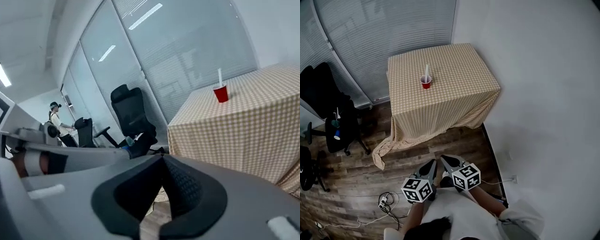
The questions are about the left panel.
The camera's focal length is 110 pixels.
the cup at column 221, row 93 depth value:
16.5 in
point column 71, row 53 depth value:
78.9 in
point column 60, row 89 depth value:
149.5 in
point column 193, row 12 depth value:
23.7 in
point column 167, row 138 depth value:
58.8 in
